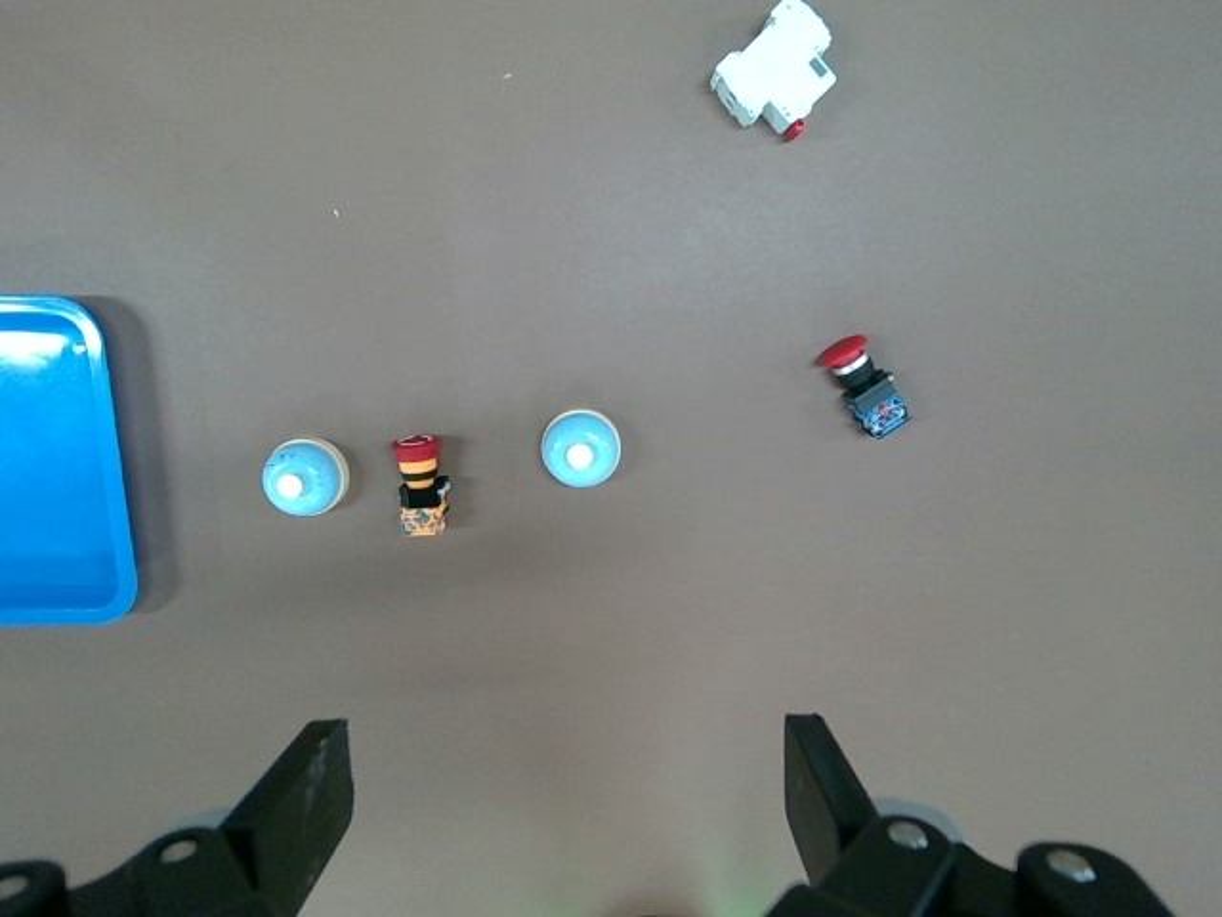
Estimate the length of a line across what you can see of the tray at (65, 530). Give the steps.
Actual size ≈ 26.2 cm
Edge pixels: (68, 300), (68, 623)
Size in pixels = 623 - 300 = 323 px
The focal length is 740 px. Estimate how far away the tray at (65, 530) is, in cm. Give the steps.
Depth = focal length · actual size / size in pixels = 740 · 26.2 / 323 = 60.0 cm
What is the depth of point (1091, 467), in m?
0.613
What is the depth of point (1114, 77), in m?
0.552
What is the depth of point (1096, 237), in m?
0.576
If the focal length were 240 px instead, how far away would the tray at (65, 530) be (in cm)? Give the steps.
Depth = focal length · actual size / size in pixels = 240 · 26.2 / 323 = 19.5 cm
